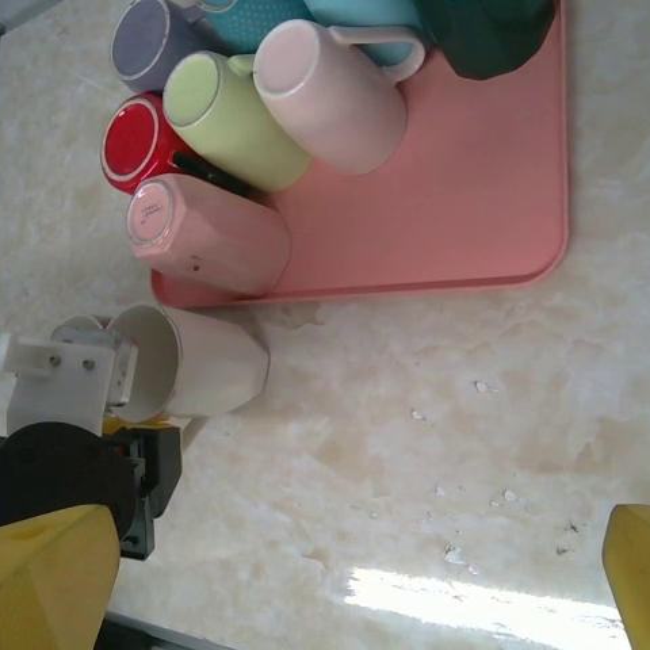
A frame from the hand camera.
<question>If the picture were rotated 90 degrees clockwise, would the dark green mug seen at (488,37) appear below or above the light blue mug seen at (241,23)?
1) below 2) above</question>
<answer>1</answer>
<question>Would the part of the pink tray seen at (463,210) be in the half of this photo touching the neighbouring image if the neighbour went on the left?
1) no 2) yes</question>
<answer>1</answer>
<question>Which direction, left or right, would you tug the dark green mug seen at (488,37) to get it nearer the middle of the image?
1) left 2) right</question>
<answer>1</answer>
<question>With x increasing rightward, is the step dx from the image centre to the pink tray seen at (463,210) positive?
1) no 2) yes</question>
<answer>2</answer>
